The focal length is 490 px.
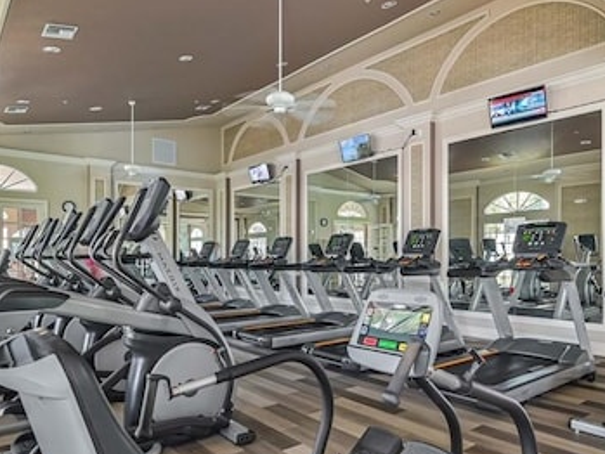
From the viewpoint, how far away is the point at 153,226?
2884 millimetres

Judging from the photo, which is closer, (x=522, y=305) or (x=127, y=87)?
(x=522, y=305)

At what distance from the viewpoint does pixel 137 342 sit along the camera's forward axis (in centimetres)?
283

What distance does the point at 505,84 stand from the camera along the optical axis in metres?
6.55

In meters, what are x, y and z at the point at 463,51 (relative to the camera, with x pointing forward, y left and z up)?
(6.97, -2.10, 2.31)

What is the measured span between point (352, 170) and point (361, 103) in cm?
110

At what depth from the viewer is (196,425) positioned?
291 centimetres

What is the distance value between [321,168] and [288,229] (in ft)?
4.48

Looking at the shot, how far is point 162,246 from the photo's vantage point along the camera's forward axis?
319cm

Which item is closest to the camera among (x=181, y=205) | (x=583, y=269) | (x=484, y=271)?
(x=484, y=271)

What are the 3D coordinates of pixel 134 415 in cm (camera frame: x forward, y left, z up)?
(268, 98, -109)

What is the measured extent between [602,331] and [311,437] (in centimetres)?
411

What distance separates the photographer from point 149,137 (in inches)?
447

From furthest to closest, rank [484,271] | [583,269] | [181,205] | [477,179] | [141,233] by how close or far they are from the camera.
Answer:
[181,205]
[477,179]
[583,269]
[484,271]
[141,233]

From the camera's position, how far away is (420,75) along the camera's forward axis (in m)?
7.53

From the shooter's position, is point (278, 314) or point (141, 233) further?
point (278, 314)

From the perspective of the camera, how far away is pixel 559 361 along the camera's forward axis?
4.44m

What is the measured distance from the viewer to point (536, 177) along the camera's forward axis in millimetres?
6562

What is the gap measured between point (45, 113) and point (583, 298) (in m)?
9.06

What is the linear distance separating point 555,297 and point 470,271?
10.7ft

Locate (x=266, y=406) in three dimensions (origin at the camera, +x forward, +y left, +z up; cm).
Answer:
(363, 29, -138)

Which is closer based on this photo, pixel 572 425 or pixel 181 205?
pixel 572 425

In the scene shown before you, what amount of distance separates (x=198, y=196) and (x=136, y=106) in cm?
320
